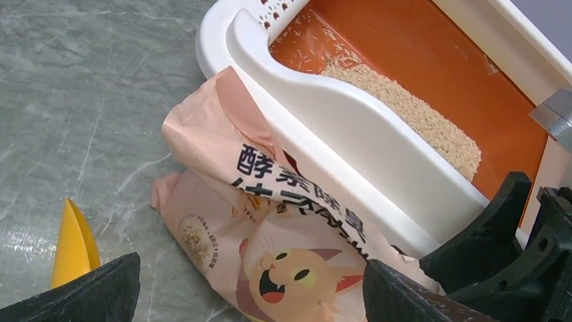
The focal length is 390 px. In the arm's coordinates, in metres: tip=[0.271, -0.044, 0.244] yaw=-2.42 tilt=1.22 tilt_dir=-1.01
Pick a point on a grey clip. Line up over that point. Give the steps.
Grey clip: at (562, 114)
Where the gripper would land: (156, 308)
Error right in the picture ≈ 0.163 m
Error up in the picture ≈ 0.090 m
Picture right, in the arm's axes = (cos(yaw), sin(yaw)) = (cos(-2.42), sin(-2.42)) = (-0.751, -0.661)
Picture up, in the arm's axes = (-sin(yaw), cos(yaw)) = (0.661, -0.751)
Move = error right · picture right + error up · picture up = 0.163 · (-0.751, -0.661) + 0.090 · (0.661, -0.751) = (-0.063, -0.175) m
Target = tip + move = (0.271, -0.044) + (-0.063, -0.175) = (0.208, -0.219) m
Length of the move = √((-0.063)² + (-0.175)²) = 0.186 m
Already lined up (within 0.02 m)? 0.186 ≥ 0.02, so no
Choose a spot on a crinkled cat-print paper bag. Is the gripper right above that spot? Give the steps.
Crinkled cat-print paper bag: at (277, 245)
Where the gripper would land: (156, 308)
Error right in the picture ≈ 0.064 m
Error up in the picture ≈ 0.040 m
Picture right, in the arm's axes = (cos(yaw), sin(yaw)) = (cos(-2.42), sin(-2.42)) = (-0.751, -0.661)
Picture up, in the arm's axes = (-sin(yaw), cos(yaw)) = (0.661, -0.751)
Move = error right · picture right + error up · picture up = 0.064 · (-0.751, -0.661) + 0.040 · (0.661, -0.751) = (-0.022, -0.072) m
Target = tip + move = (0.271, -0.044) + (-0.022, -0.072) = (0.249, -0.116) m
Length of the move = √((-0.022)² + (-0.072)²) = 0.075 m
Lined up (within 0.02 m)? 0.075 ≥ 0.02, so no
